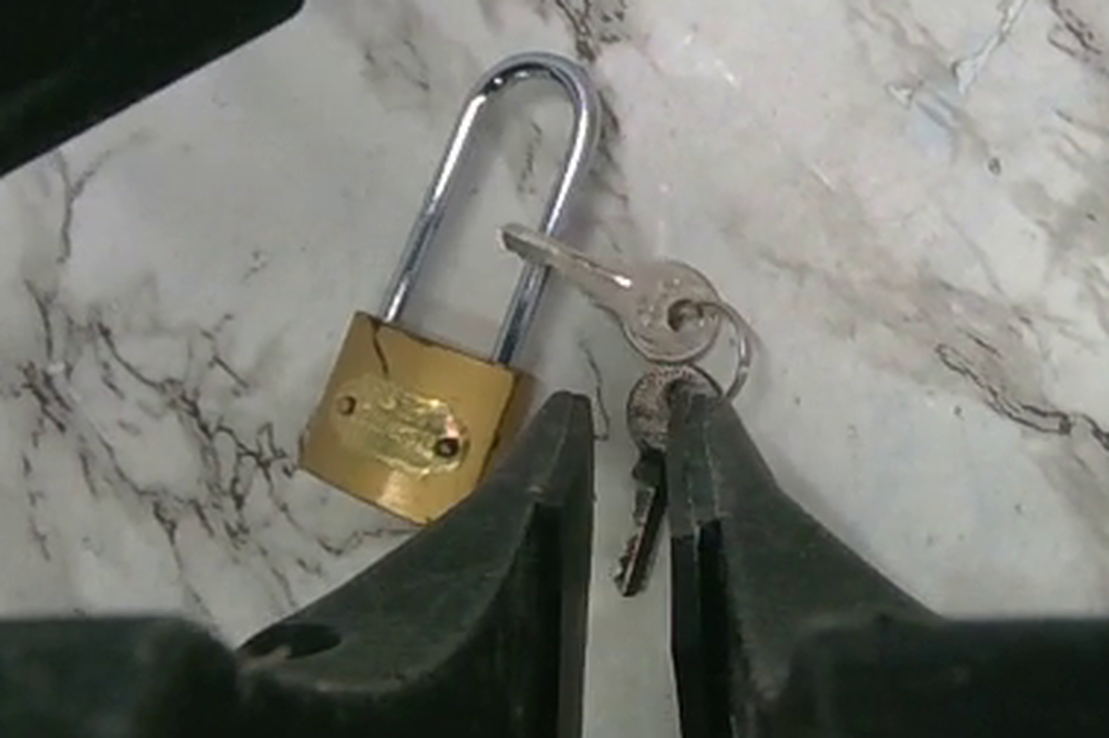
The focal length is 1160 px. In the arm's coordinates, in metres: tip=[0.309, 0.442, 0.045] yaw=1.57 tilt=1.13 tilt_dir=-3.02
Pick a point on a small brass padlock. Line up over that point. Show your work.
Small brass padlock: at (410, 421)
Where the gripper would land: (682, 433)
Error right in the picture ≈ -0.038 m
Error up in the picture ≈ 0.002 m
Picture right, in the arm's axes = (cos(yaw), sin(yaw)) = (cos(1.57), sin(1.57)) = (0.001, 1.000)
Picture up, in the arm's axes = (-sin(yaw), cos(yaw)) = (-1.000, 0.001)
Move = error right * picture right + error up * picture up = -0.038 * (0.001, 1.000) + 0.002 * (-1.000, 0.001) = (-0.002, -0.038) m
Target = tip + move = (0.309, 0.442) + (-0.002, -0.038) = (0.307, 0.404) m
Length of the move = sqrt((-0.002)^2 + (-0.038)^2) = 0.038 m
Lined up before the move (within 0.02 m)? 0.038 >= 0.02, so no
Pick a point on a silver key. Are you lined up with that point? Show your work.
Silver key: at (660, 298)
Where the gripper would land: (682, 433)
Error right in the picture ≈ -0.003 m
Error up in the picture ≈ 0.020 m
Picture right, in the arm's axes = (cos(yaw), sin(yaw)) = (cos(1.57), sin(1.57)) = (0.001, 1.000)
Picture up, in the arm's axes = (-sin(yaw), cos(yaw)) = (-1.000, 0.001)
Move = error right * picture right + error up * picture up = -0.003 * (0.001, 1.000) + 0.020 * (-1.000, 0.001) = (-0.020, -0.003) m
Target = tip + move = (0.309, 0.442) + (-0.020, -0.003) = (0.289, 0.439) m
Length of the move = sqrt((-0.020)^2 + (-0.003)^2) = 0.02022 m
Lined up (within 0.02 m)? 0.02022 >= 0.02, so no
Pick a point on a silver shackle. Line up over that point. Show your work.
Silver shackle: at (536, 63)
Where the gripper would land: (682, 433)
Error right in the picture ≈ -0.022 m
Error up in the picture ≈ 0.060 m
Picture right, in the arm's axes = (cos(yaw), sin(yaw)) = (cos(1.57), sin(1.57)) = (0.001, 1.000)
Picture up, in the arm's axes = (-sin(yaw), cos(yaw)) = (-1.000, 0.001)
Move = error right * picture right + error up * picture up = -0.022 * (0.001, 1.000) + 0.060 * (-1.000, 0.001) = (-0.060, -0.022) m
Target = tip + move = (0.309, 0.442) + (-0.060, -0.022) = (0.249, 0.420) m
Length of the move = sqrt((-0.060)^2 + (-0.022)^2) = 0.064 m
Lined up before the move (within 0.02 m)? 0.064 >= 0.02, so no
